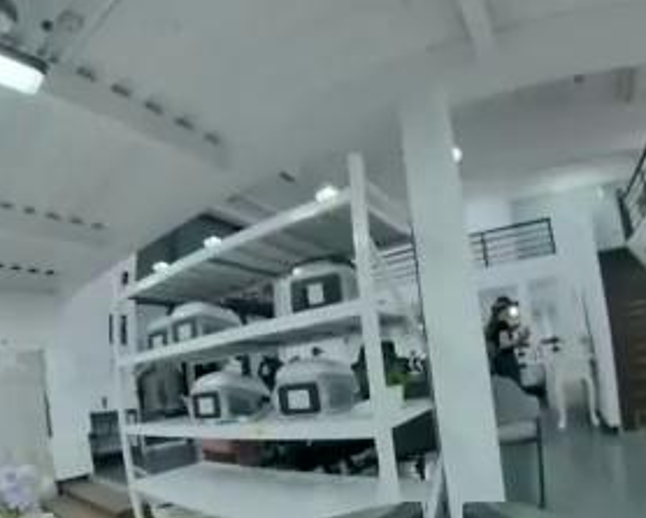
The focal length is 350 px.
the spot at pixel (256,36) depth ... 1.8 m
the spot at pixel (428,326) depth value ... 1.5 m
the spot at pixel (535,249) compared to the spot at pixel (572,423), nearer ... The spot at pixel (572,423)
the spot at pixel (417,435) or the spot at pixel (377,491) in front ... The spot at pixel (377,491)
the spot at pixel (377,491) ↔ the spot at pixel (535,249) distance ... 6.6 m
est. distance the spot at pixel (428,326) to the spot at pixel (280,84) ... 1.7 m
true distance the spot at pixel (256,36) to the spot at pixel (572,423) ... 4.2 m
